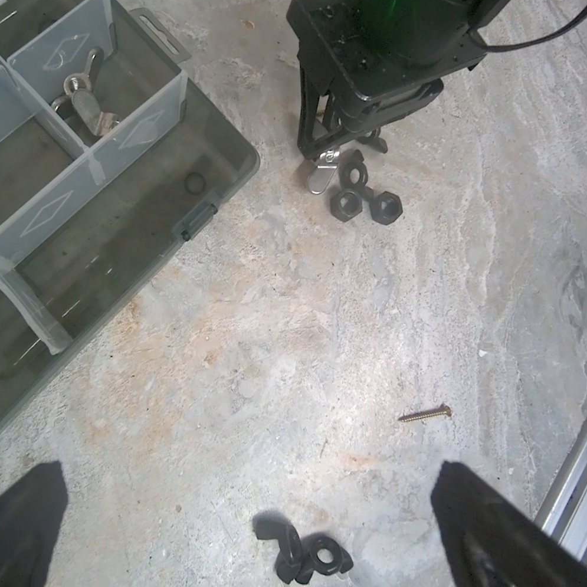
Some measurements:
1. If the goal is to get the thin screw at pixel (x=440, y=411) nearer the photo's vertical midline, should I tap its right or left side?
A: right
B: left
A: right
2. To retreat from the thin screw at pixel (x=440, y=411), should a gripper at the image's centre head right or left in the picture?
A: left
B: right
A: left
